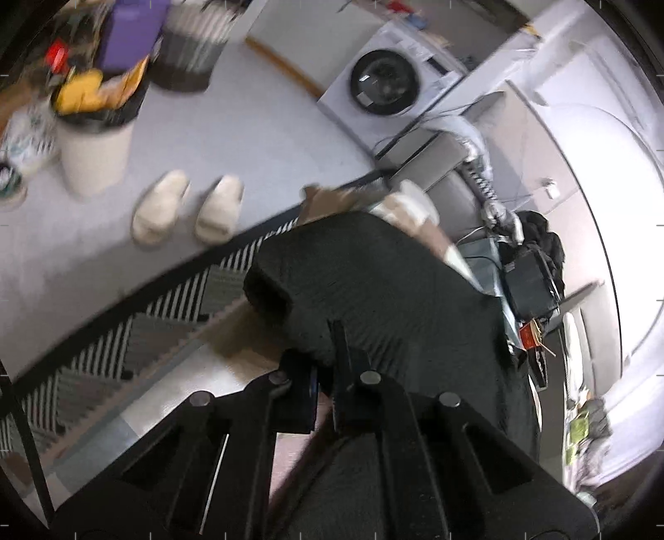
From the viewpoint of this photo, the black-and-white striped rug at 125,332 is 0.53 m away.
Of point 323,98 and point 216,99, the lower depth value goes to point 216,99.
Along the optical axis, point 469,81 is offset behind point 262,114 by 0.22 m.
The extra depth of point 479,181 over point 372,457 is 1.53 m.
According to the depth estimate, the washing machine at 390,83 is 1.66 m from the camera.
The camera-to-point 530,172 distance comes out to 1.87 m.
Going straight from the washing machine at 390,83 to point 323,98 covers 0.58 m.
